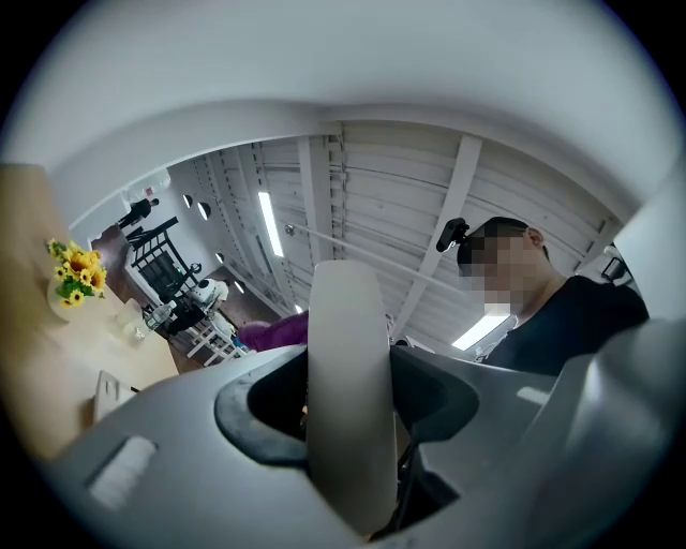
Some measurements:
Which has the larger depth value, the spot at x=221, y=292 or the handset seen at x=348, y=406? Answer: the spot at x=221, y=292
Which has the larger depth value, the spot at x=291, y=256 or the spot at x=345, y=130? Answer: the spot at x=291, y=256
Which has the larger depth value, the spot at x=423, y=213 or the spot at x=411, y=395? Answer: the spot at x=423, y=213
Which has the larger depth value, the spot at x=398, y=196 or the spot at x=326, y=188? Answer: the spot at x=326, y=188
